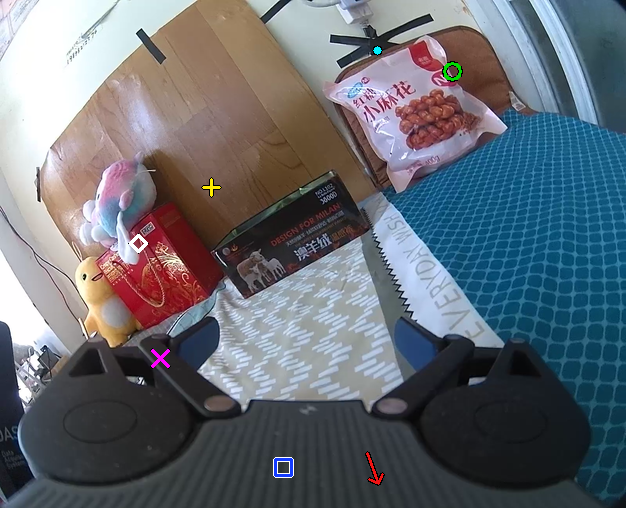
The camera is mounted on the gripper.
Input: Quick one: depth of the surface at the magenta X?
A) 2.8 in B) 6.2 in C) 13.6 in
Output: A
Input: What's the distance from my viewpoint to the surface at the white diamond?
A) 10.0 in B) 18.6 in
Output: B
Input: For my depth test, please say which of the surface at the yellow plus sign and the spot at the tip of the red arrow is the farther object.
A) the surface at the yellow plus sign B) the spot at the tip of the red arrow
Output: A
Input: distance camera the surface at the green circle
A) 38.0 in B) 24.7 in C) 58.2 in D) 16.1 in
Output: D
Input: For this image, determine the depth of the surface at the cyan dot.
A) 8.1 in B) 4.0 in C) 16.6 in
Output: C
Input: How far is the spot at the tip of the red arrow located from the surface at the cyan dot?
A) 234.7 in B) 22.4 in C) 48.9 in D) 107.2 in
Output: B
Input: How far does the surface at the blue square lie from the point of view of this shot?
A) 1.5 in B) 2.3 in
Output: A
